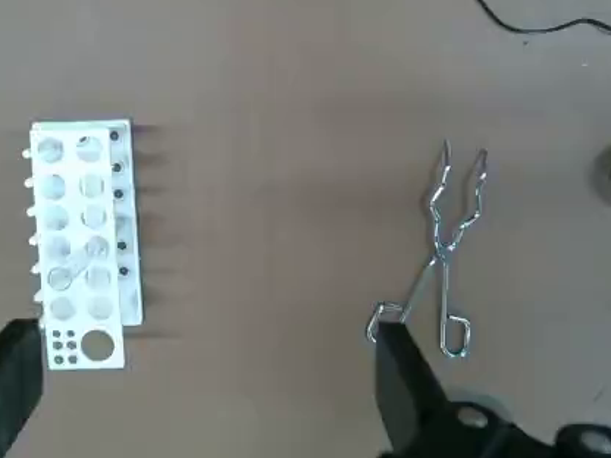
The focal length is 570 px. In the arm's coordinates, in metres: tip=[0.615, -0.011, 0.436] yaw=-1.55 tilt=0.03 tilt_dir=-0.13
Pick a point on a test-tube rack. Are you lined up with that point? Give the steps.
Test-tube rack: pixel (84, 225)
Going straight down, the gripper lands at: (240, 151)
Offset right in the picture ≈ -0.136 m
Offset up in the picture ≈ -0.055 m
Picture right, in the arm's axes = (cos(yaw), sin(yaw)) = (cos(-1.55), sin(-1.55)) = (0.021, -1.000)
Picture up, in the arm's axes = (-sin(yaw), cos(yaw)) = (1.000, 0.021)
Move = offset right * picture right + offset up * picture up = -0.136 * (0.021, -1.000) + (-0.055) * (1.000, 0.021) = (-0.058, 0.135) m
New position = tip + move = (0.615, -0.011) + (-0.058, 0.135) = (0.557, 0.124) m
Distance to move = sqrt((-0.058)^2 + 0.135^2) = 0.147 m
Lined up (within 0.02 m)? 0.147 >= 0.02, so no
